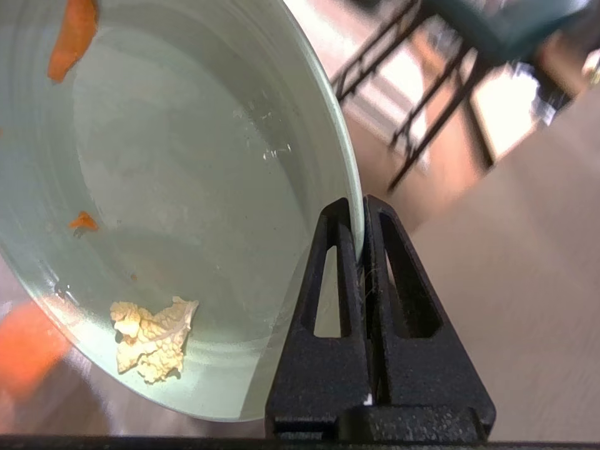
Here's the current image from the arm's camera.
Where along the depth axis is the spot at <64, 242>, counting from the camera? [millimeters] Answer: Roughly 212 mm.
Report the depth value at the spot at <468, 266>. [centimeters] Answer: Roughly 60.4 cm.
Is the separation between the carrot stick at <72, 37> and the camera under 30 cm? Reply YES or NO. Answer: YES.
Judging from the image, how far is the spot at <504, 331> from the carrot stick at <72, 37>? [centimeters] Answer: Roughly 48.2 cm.
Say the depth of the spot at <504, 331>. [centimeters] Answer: Roughly 45.6 cm.
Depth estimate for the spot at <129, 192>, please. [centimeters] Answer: Roughly 20.1 cm.
